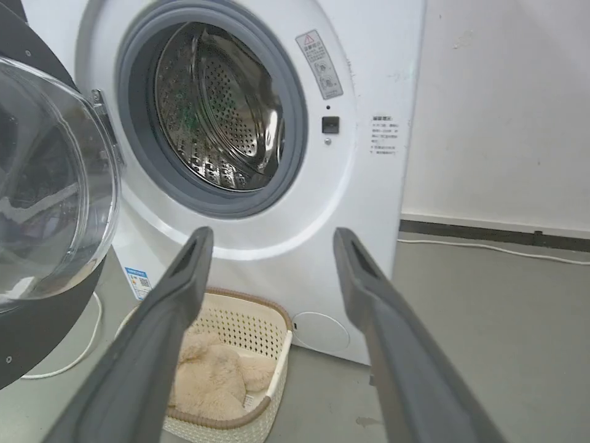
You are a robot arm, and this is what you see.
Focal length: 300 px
Guess how far the surface at [138, 49] is from the lens. Report lengths in inches. Answer in a sentence. The depth of the surface at [138, 49] is 16.7 in.
What depth would a depth sensor at the camera report for the surface at [547, 291] (inches)? Answer in a sentence. Measured from the camera, the surface at [547, 291] is 30.6 in away.
Checking: how far is the surface at [260, 130] from my camera right now (inches)? Answer in a sentence. From the lens, the surface at [260, 130] is about 32.3 in away.
Which of the surface at [209, 202] or the surface at [192, 135] is the shorter distance from the camera? Answer in a sentence. Weighing the surface at [209, 202] against the surface at [192, 135] for camera distance, the nearer is the surface at [209, 202].
So how far away from us is the surface at [517, 340] in this picture (inches)? Answer in a sentence. The surface at [517, 340] appears at a camera distance of 26.2 in.
How much distance separates the camera from the surface at [484, 390] (inches)? Answer in a sentence. The z-distance from the camera to the surface at [484, 390] is 22.8 in.
